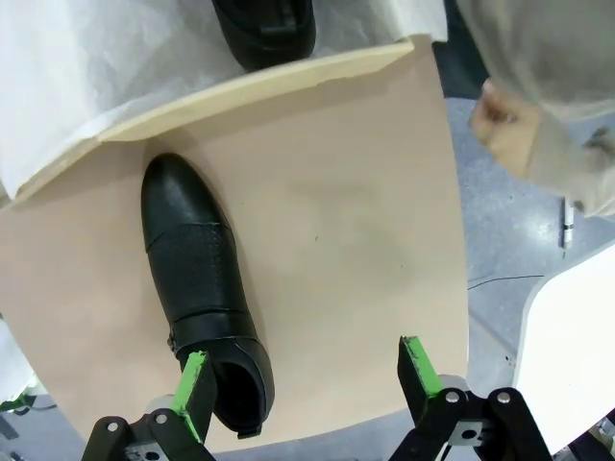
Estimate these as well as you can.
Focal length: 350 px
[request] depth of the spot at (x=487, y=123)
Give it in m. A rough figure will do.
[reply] 0.32 metres.
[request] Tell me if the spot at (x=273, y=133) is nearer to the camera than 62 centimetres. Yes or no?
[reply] Yes.
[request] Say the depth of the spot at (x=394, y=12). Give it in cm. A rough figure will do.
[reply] 19 centimetres.
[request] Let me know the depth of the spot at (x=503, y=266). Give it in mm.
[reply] 1411 millimetres.
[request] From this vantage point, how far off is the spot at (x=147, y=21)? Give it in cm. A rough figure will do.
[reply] 20 centimetres.
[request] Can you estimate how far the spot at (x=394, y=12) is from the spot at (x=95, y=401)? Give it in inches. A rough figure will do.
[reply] 22 inches.
